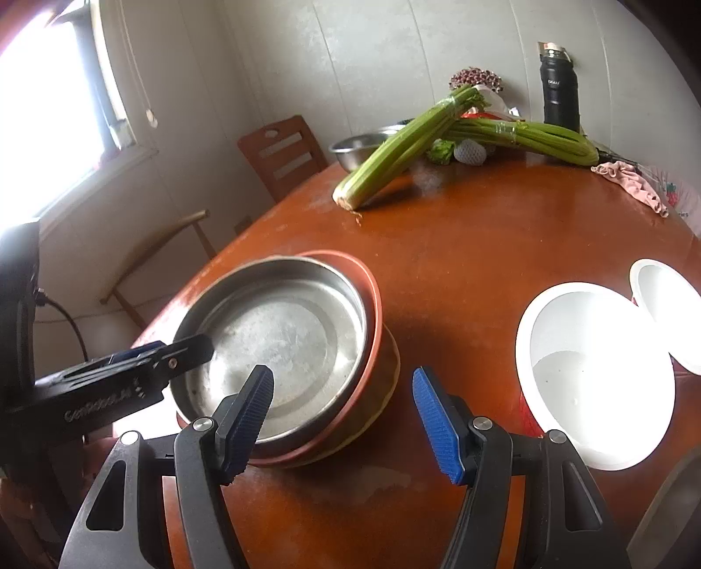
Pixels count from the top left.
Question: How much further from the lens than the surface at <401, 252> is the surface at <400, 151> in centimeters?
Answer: 7.3

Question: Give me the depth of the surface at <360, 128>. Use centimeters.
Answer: 103.3

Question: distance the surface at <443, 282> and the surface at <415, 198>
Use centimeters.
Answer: 18.8

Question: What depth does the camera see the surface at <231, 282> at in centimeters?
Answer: 20.0

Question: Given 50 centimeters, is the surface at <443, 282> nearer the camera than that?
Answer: yes

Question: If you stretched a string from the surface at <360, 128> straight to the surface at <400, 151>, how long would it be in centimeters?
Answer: 88.5

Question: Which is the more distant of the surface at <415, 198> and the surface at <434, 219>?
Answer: surface at <415, 198>

